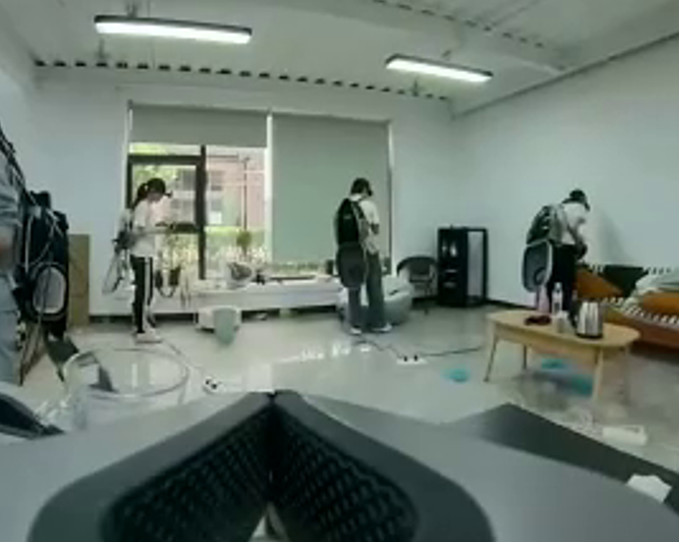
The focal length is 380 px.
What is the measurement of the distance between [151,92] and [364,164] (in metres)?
2.97

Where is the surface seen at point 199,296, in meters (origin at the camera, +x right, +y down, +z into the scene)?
(-1.579, 0.317, 4.188)

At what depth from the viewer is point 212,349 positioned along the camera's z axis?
3.34 meters

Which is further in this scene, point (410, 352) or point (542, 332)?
point (410, 352)

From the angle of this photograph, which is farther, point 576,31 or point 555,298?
point 576,31

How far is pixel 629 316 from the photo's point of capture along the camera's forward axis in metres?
2.93

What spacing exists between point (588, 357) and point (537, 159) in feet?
10.15

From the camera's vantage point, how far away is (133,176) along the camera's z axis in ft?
13.47

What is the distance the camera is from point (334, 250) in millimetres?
5221

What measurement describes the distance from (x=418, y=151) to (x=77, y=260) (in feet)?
15.35

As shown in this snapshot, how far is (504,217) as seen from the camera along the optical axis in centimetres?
491.3

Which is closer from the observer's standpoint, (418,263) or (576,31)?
(576,31)

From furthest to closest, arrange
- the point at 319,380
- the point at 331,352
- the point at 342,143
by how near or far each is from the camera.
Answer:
the point at 342,143
the point at 331,352
the point at 319,380

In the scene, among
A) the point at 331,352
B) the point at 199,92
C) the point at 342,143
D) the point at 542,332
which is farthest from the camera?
the point at 342,143

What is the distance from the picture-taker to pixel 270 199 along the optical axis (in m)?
4.80

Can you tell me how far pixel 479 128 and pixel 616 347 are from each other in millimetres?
3930

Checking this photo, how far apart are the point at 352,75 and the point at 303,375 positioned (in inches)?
139.10

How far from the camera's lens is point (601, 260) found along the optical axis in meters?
3.84

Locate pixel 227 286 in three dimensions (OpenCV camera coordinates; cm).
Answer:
(-133.2, 20.2, 447.9)

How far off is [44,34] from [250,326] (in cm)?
370.8

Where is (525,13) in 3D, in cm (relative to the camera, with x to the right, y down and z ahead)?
(172.8, -218.6, 283.3)

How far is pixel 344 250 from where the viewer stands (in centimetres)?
369.1

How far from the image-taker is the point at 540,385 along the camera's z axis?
102.89 inches
